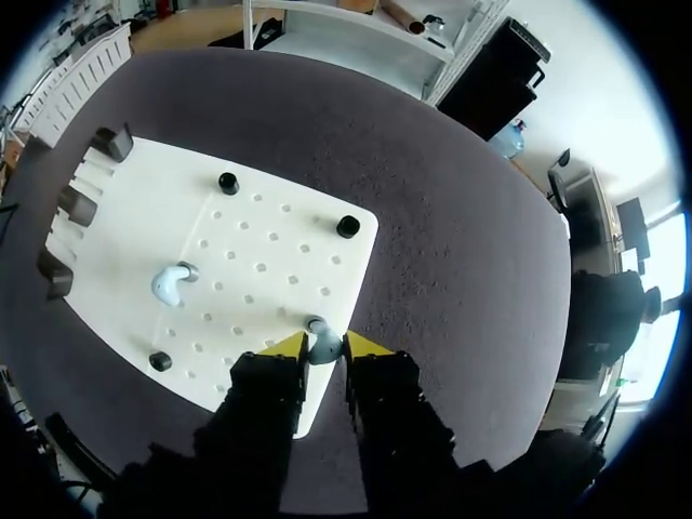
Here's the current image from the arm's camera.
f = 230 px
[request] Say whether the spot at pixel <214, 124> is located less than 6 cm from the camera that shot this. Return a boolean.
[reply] false
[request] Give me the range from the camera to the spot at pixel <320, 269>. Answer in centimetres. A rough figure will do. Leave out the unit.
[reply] 14
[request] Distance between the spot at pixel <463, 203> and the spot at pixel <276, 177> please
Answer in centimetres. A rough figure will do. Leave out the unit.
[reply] 16
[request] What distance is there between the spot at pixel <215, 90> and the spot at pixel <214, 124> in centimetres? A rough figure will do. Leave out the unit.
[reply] 6
